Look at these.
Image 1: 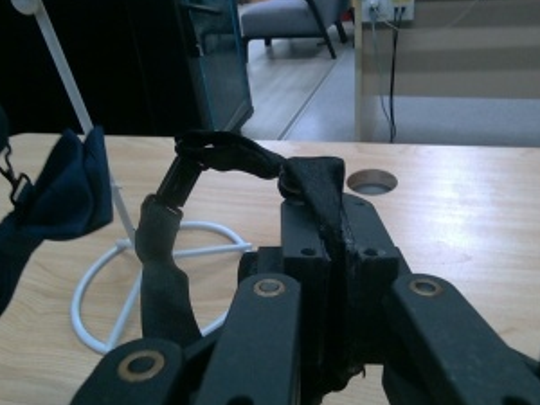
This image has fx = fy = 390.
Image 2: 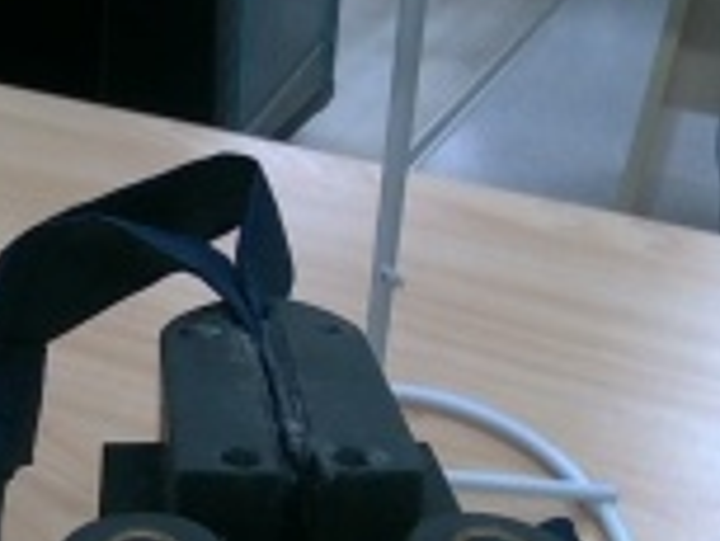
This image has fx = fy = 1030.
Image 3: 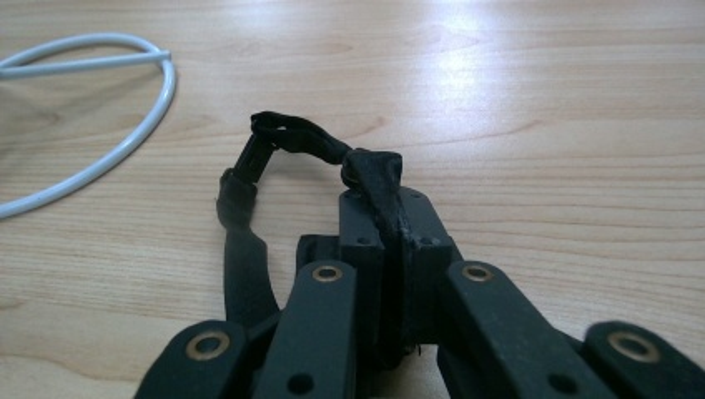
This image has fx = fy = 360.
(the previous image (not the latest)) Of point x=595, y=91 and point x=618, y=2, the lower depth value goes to point x=595, y=91.
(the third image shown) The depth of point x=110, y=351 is 11.2 centimetres.
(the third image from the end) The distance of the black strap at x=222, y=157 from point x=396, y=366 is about 9.4 centimetres.
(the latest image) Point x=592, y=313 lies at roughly 10.5 centimetres from the camera.
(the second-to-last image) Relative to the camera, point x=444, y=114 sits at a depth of 227.3 centimetres.
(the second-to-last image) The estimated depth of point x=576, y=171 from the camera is 205.8 centimetres.
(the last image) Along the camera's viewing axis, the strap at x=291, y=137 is 13.3 centimetres out.
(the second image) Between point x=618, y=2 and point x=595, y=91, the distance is 72.9 centimetres.
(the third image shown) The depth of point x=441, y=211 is 13.0 centimetres.
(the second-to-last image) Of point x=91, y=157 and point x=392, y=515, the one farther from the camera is point x=91, y=157.
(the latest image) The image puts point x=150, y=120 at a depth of 16.9 centimetres.
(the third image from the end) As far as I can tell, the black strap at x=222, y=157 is 14.3 centimetres from the camera.
